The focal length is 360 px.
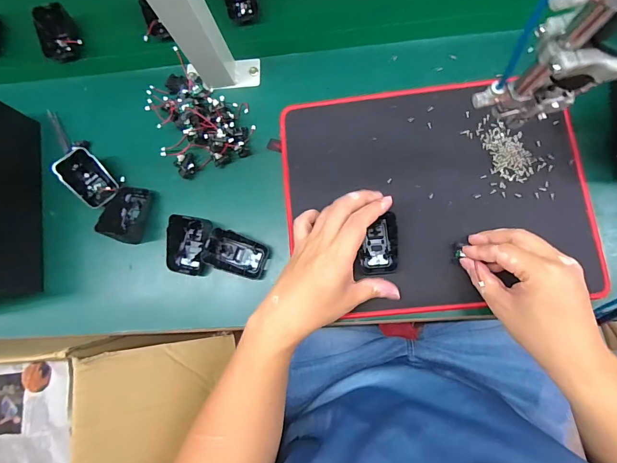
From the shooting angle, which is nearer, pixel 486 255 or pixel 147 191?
pixel 486 255

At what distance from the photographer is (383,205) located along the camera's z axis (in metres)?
0.37

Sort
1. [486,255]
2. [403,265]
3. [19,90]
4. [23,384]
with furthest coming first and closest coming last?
[23,384], [19,90], [403,265], [486,255]

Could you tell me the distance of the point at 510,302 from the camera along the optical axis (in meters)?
0.34

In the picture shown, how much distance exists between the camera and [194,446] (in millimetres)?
362

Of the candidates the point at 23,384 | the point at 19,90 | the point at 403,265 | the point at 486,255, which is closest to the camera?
the point at 486,255

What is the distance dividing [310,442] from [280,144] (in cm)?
34.3

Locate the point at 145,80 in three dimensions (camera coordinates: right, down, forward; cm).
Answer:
(-22.2, -20.6, 49.1)

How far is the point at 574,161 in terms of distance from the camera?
0.41 m

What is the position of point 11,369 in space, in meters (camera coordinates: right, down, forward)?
(-0.491, 0.228, 0.621)

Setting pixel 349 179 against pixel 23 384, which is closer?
pixel 349 179

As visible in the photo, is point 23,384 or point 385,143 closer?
point 385,143

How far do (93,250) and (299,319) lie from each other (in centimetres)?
28.8

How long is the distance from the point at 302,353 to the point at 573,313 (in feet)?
1.16

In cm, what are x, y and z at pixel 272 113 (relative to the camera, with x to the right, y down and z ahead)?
(-4.6, -15.4, 46.7)

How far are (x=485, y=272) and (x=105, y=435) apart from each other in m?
0.42

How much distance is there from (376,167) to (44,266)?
438 mm

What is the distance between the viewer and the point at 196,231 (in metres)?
0.44

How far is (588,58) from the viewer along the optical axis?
187mm

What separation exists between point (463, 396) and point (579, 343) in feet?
0.47

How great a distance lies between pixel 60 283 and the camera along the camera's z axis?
18.51 inches

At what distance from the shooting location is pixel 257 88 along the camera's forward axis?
474 mm

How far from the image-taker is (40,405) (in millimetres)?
599
